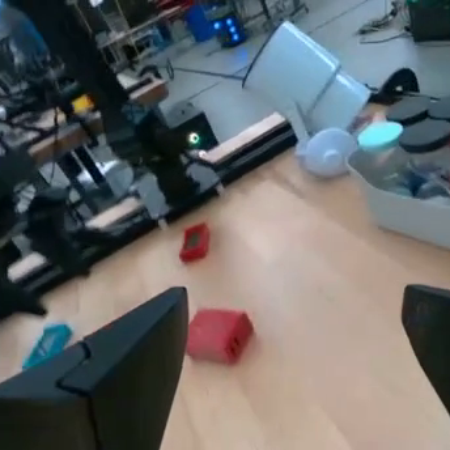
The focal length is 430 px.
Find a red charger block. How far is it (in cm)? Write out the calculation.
Pixel: (220, 331)
Endpoints: (216, 362), (223, 310)
Span in the image = √((223 - 216)² + (362 - 310)²) = 52 px
Physical span ≈ 4.9 cm
Distance from the camera = focal length · physical span / span in the image = 430 · 4.9 / 52 = 40.5 cm
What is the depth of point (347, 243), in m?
0.467
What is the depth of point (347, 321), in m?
0.382
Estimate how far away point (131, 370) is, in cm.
7.2
